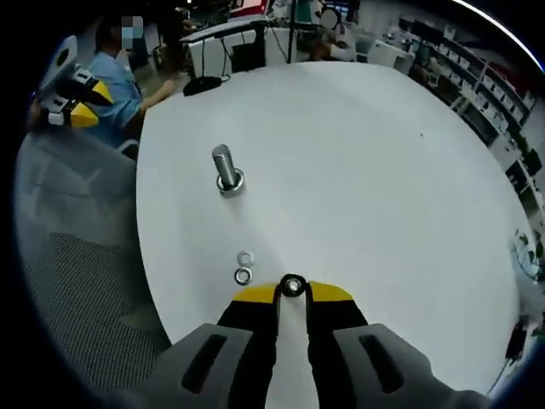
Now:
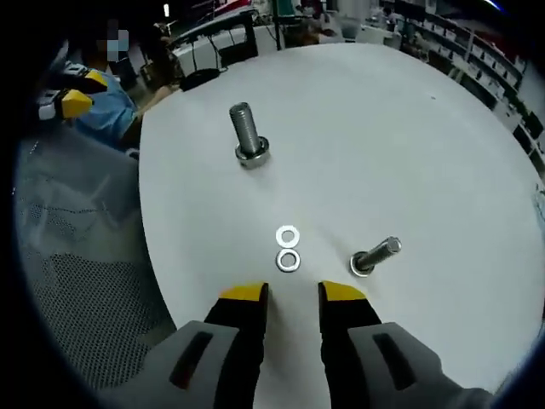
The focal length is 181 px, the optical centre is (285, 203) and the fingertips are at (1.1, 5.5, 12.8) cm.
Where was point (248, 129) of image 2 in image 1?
[227, 167]
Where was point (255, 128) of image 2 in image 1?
[232, 167]
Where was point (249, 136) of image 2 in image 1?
[227, 173]
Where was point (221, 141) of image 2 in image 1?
[207, 161]
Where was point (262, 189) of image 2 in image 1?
[235, 217]
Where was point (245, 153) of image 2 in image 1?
[224, 184]
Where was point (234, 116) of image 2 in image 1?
[216, 157]
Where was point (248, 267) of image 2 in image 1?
[215, 276]
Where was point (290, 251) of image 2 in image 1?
[245, 269]
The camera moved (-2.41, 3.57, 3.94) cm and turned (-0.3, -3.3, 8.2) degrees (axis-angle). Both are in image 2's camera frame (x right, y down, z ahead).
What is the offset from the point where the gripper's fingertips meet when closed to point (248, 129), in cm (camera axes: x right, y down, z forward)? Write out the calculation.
Same point in image 1: (227, 167)
Lens distortion: too large to triangulate
Depth by eye ~ 14.9 cm
Right of the camera ~ -3.4 cm
Down from the camera ~ -6.6 cm
Offset = (right, down, depth) - fingertips = (-3.4, -6.6, 14.9) - (1.1, 5.5, 12.8) = (-4.5, -12.1, 2.1) cm
Is that point where the fingertips would close? no
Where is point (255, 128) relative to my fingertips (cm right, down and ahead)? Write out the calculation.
Same point in image 1: (232, 167)
Lens distortion: too large to triangulate
Depth by eye ~ 15.5 cm
Right of the camera ~ -2.9 cm
Down from the camera ~ -6.9 cm
Offset = (right, down, depth) - fingertips = (-2.9, -6.9, 15.5) - (1.1, 5.5, 12.8) = (-4.0, -12.4, 2.7) cm
Is that point where the fingertips would close? no
